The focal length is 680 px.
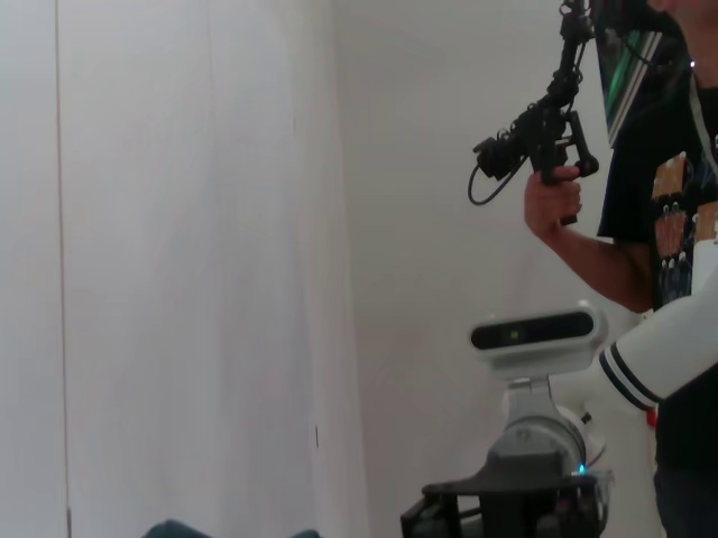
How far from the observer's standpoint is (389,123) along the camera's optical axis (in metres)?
1.830

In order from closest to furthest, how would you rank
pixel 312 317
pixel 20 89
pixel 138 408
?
pixel 20 89 → pixel 138 408 → pixel 312 317

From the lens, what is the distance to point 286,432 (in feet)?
4.022

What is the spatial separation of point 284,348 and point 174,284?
0.405 m

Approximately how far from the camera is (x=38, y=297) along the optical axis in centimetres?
64.2

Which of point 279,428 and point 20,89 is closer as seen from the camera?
point 20,89

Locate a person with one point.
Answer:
[662,168]

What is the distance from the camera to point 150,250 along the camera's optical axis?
83.8 centimetres

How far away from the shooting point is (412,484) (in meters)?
1.749

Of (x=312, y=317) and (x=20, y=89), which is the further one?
(x=312, y=317)

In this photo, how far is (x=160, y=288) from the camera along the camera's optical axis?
85.2 cm

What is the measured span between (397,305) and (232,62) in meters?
0.839

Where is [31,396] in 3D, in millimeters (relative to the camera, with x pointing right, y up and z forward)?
(-287, -112, 621)

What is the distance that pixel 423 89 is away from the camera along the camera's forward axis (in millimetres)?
1822

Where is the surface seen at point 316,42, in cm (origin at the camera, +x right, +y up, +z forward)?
(-8.5, 56.8, 169.1)

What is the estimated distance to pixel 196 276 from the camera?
94.5 cm

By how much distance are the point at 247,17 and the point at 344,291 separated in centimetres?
72.9

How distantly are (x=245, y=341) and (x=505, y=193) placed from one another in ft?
3.090
